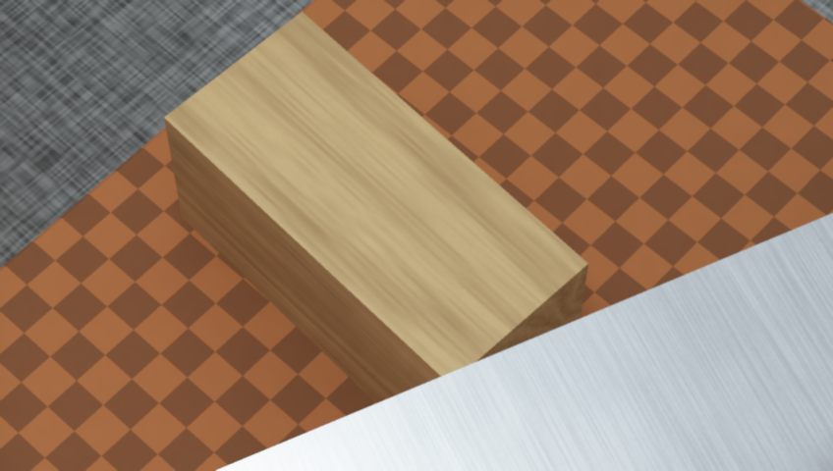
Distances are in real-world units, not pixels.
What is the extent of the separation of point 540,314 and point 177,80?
4.173 ft

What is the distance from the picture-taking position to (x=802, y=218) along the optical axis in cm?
75.1

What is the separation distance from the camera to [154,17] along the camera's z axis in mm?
1941

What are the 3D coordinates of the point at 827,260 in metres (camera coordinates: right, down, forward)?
(0.094, 0.006, 0.512)

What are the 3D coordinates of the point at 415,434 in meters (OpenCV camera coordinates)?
(0.000, 0.044, 0.491)

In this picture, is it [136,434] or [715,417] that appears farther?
[136,434]

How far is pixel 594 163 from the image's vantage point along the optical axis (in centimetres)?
76.1

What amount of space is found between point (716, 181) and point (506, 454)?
11.40 inches

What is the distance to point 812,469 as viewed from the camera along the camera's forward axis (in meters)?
0.487

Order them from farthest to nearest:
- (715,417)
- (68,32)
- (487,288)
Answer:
(68,32) > (487,288) > (715,417)

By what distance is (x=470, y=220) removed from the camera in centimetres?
67.8

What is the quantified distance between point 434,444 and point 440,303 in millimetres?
176

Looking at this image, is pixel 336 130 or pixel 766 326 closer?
pixel 766 326

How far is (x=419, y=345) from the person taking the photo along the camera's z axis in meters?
0.657

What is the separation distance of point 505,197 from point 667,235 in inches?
3.45

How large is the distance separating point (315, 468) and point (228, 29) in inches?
57.99

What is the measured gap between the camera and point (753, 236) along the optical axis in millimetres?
747

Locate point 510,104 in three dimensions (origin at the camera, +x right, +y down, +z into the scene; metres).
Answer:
(0.032, -0.045, 0.773)

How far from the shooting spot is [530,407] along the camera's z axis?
19.45 inches

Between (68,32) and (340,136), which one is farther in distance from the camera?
(68,32)

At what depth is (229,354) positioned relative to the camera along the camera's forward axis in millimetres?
725

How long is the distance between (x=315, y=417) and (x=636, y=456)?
240mm

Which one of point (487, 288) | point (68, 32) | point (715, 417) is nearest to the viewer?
point (715, 417)
